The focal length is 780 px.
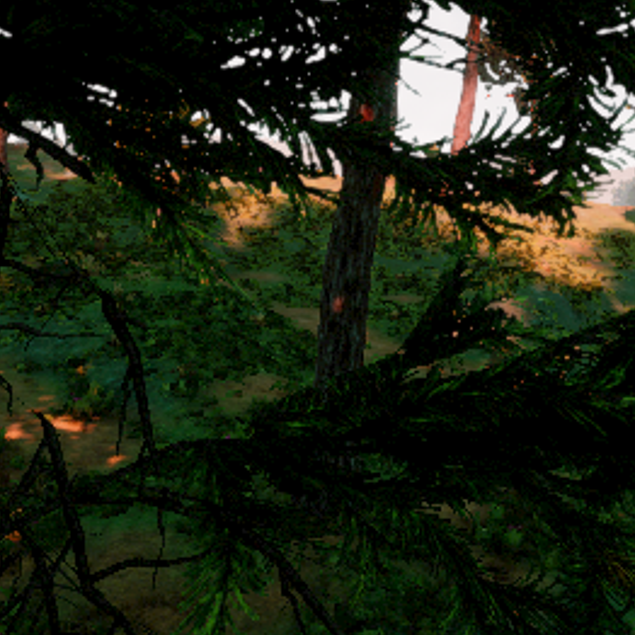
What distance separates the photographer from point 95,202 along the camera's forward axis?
3173cm

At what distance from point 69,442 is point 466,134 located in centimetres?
2817

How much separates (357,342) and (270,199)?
23978 mm

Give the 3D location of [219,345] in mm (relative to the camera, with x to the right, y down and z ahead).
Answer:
(-1841, 459, 15868)

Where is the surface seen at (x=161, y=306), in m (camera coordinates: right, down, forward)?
(-3.26, -0.34, 17.44)

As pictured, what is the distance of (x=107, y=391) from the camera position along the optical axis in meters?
14.5

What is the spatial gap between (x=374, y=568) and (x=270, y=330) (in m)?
16.3

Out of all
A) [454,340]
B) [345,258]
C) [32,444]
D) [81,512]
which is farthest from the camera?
[32,444]

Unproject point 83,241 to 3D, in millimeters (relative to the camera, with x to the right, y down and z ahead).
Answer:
(-7508, -2681, 26756)

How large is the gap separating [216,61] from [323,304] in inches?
319

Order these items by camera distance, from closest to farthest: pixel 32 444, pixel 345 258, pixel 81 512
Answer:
pixel 345 258
pixel 81 512
pixel 32 444

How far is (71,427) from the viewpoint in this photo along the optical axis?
42.7ft

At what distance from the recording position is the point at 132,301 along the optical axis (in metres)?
17.5

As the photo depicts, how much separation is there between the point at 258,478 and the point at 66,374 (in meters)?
6.05

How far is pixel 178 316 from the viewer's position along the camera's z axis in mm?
17046

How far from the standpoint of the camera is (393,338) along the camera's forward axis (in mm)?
20735

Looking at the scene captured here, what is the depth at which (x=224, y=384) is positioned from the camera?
542 inches

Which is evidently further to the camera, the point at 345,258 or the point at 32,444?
the point at 32,444

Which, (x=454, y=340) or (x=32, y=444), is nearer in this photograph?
(x=454, y=340)

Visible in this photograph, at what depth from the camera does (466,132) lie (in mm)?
36114

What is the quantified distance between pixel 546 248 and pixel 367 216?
70.7ft

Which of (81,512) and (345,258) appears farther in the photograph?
(81,512)

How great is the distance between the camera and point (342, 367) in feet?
31.2
